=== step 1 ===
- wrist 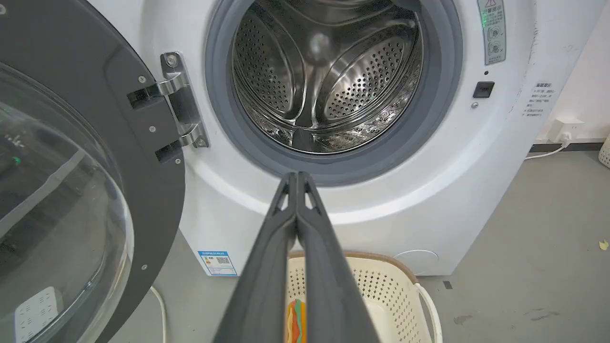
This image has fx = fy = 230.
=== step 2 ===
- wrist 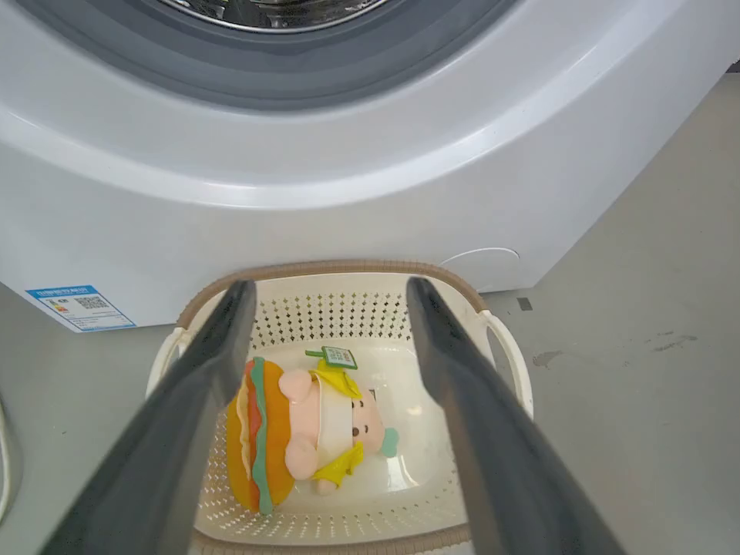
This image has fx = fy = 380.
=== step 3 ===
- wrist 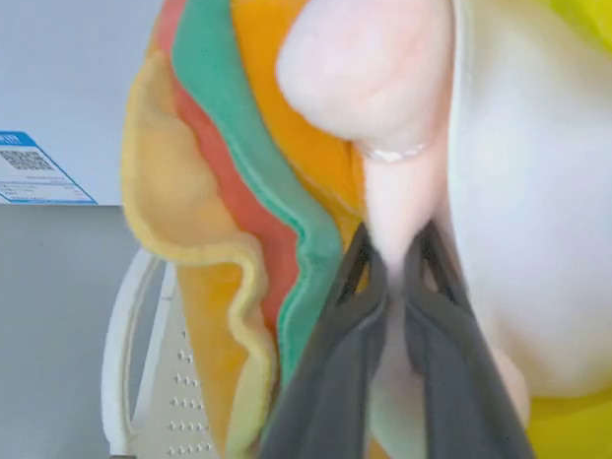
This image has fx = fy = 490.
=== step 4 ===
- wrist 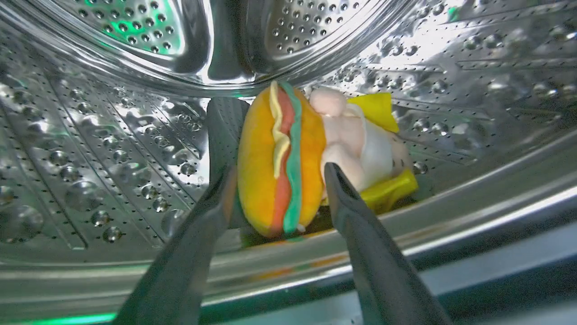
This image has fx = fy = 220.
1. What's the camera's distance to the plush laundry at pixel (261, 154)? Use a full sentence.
The plush laundry at pixel (261, 154) is at a depth of 13.5 centimetres.
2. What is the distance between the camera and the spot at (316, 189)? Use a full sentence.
In camera coordinates, the spot at (316, 189) has a depth of 13.0 centimetres.
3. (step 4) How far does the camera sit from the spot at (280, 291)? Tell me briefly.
The spot at (280, 291) is at a depth of 9.7 centimetres.
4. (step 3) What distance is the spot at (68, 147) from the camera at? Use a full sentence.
The image puts the spot at (68, 147) at a depth of 35.2 centimetres.
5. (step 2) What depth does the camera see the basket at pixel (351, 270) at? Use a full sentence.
From the lens, the basket at pixel (351, 270) is about 39.1 centimetres away.
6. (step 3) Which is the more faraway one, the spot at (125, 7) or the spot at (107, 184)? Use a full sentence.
Of the two, the spot at (125, 7) and the spot at (107, 184), the farther is the spot at (107, 184).
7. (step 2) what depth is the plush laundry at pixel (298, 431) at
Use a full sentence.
By my estimate, the plush laundry at pixel (298, 431) is 37.0 centimetres from the camera.
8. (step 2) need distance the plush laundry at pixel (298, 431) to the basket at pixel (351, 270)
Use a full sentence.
The estimated distance from the basket at pixel (351, 270) to the plush laundry at pixel (298, 431) is 16.9 centimetres.
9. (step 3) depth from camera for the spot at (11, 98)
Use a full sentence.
The camera sees the spot at (11, 98) at a depth of 30.5 centimetres.
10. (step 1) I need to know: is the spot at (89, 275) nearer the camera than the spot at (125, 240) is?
No.
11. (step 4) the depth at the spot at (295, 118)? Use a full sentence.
The spot at (295, 118) lies at roughly 13.9 centimetres from the camera.
